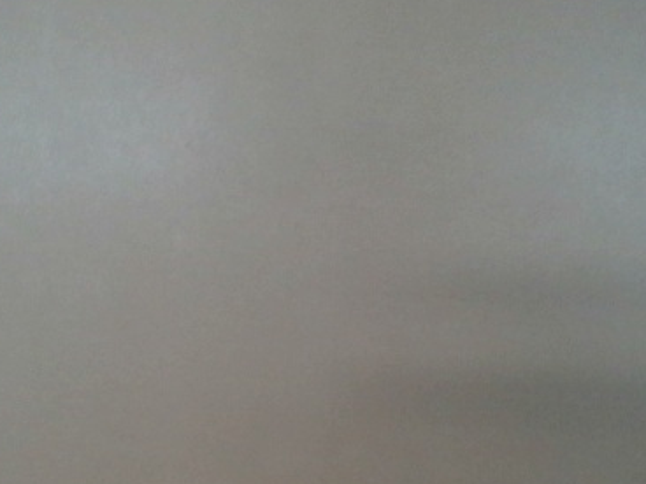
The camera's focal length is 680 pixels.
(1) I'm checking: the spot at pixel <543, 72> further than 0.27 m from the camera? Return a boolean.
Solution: True
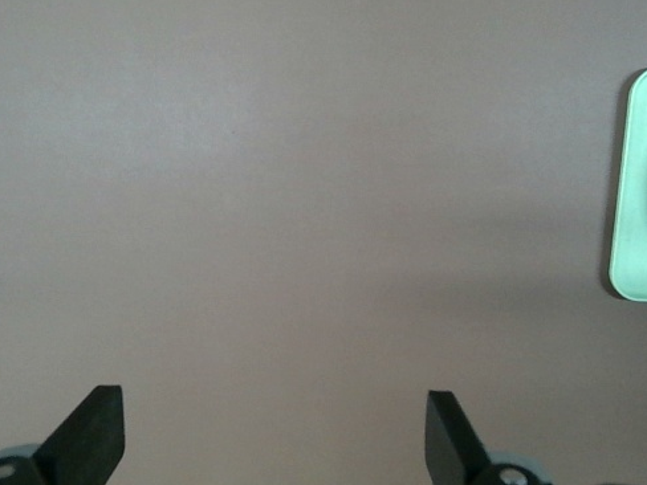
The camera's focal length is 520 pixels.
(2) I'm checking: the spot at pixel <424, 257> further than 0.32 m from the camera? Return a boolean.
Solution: True
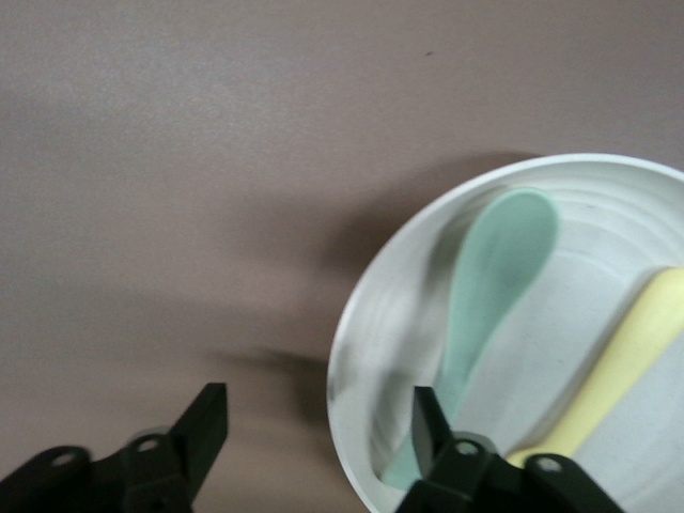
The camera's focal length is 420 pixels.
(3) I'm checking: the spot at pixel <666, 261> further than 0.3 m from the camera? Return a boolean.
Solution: False
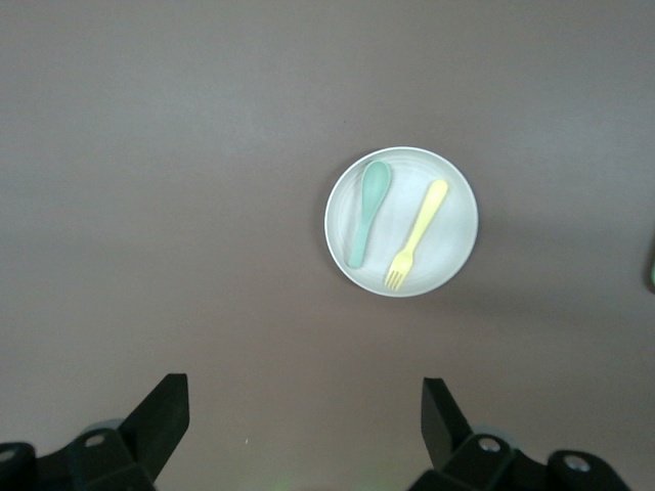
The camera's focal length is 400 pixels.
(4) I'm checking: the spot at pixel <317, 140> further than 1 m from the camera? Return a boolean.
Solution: False
